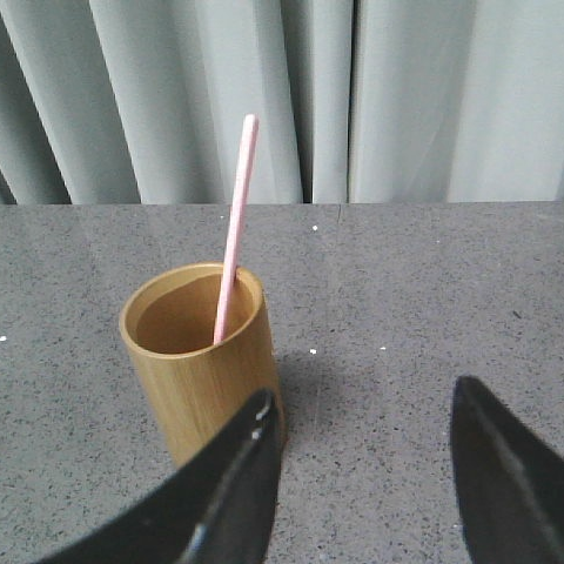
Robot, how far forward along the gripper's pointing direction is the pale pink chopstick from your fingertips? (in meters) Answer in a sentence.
The gripper's remaining advance to be level with the pale pink chopstick is 0.249 m.

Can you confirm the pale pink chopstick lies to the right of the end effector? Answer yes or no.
No

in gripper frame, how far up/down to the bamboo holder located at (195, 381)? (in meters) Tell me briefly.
Move the gripper 0.094 m down.

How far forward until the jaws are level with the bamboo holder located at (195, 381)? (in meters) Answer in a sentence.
The forward distance from the fingertips along the gripper's axis to the bamboo holder is 0.169 m.

